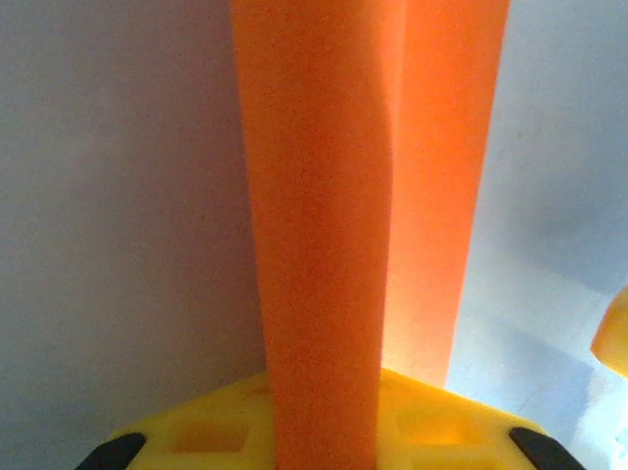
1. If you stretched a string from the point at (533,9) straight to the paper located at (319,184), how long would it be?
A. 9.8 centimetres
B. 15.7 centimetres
A
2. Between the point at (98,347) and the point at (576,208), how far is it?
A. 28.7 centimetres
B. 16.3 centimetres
B
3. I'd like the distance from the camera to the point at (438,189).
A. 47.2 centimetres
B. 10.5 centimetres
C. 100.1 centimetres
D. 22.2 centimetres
B
